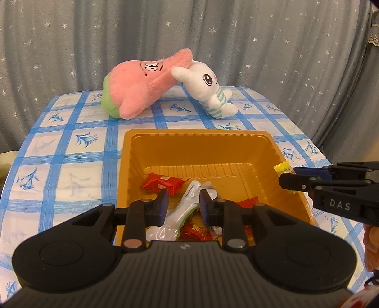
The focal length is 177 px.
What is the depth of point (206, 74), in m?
0.38
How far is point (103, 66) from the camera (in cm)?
51.8
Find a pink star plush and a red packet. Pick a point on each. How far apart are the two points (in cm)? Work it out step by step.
Pink star plush: pixel (142, 83), depth ≈ 35.8 cm
Red packet: pixel (163, 183), depth ≈ 25.8 cm
Offset in the image plane ≈ 20.5 cm
Depth offset = 35.8 - 25.8 = 10.0 cm
Distance = √(offset in the image plane² + depth offset²) = √(20.5² + 10.0²) = 22.8 cm
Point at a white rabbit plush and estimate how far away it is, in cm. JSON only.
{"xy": [208, 87], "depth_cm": 37.9}
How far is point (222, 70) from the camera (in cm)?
61.2
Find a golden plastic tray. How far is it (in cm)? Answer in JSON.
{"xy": [201, 147], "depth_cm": 30.8}
